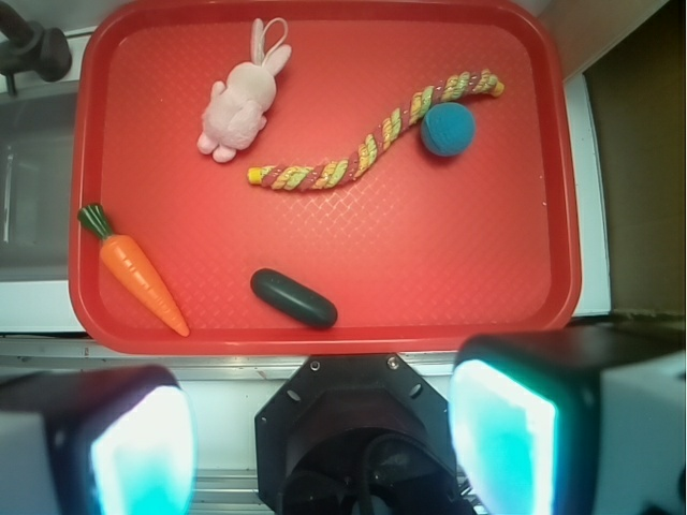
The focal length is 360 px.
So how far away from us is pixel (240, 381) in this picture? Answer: 28.5 centimetres
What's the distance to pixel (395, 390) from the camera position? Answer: 27.3 centimetres
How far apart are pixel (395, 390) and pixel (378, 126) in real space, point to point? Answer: 21.5 centimetres
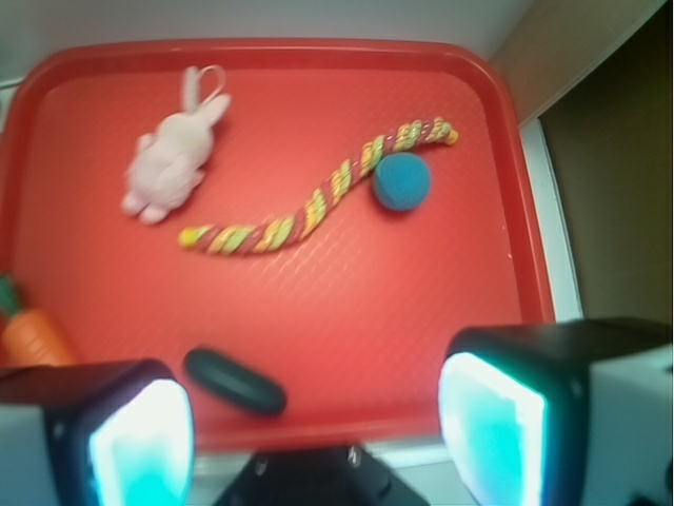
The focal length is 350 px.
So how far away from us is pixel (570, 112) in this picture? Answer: 27.1 centimetres
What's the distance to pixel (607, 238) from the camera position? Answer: 24.9 centimetres
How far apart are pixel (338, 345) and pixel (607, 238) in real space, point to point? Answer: 21.9 centimetres
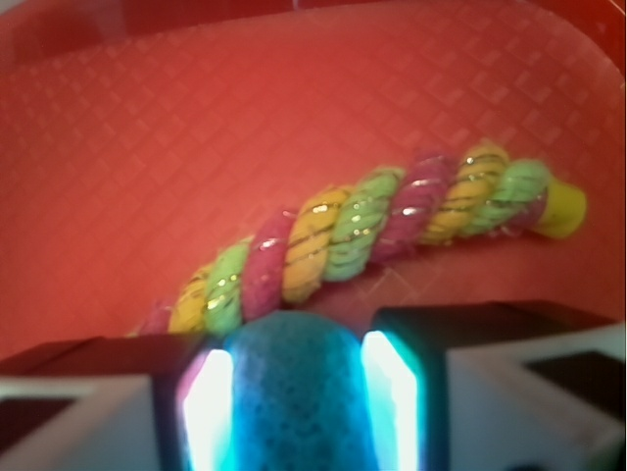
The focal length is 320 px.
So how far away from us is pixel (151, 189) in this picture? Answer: 8.5 centimetres
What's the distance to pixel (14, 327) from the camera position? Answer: 8.3 centimetres
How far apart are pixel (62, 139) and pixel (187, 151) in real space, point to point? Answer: 4.2 centimetres
